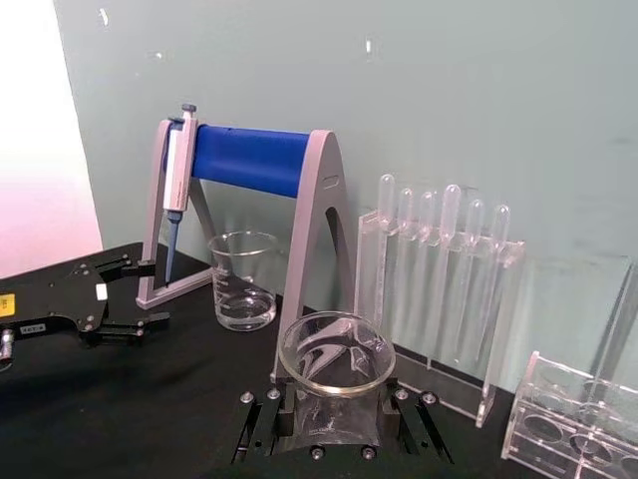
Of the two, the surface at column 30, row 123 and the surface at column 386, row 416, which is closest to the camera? surface at column 386, row 416
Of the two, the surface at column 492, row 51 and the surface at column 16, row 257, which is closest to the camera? surface at column 492, row 51
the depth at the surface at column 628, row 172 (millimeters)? 317
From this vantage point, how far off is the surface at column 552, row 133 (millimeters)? 342
